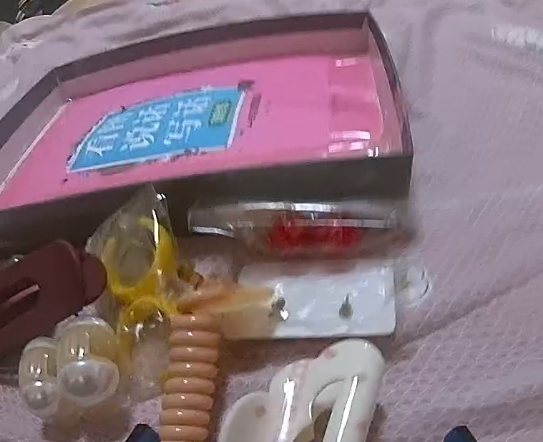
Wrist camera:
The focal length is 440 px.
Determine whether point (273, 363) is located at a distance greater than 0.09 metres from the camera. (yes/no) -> yes
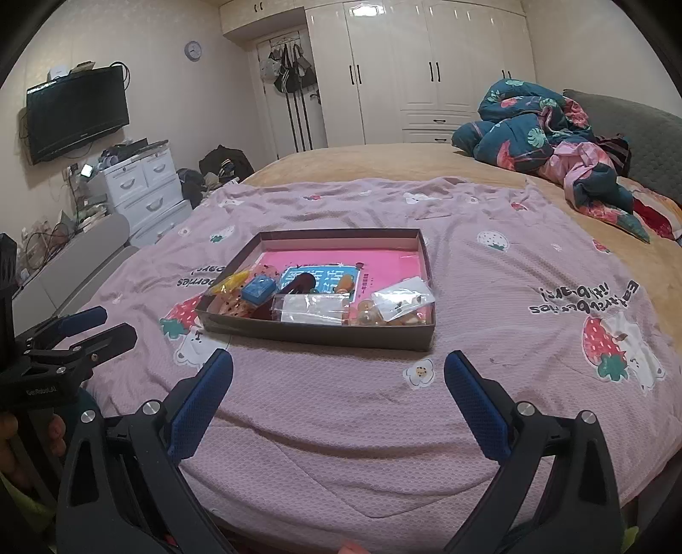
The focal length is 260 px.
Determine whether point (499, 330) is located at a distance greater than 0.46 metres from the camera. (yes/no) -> no
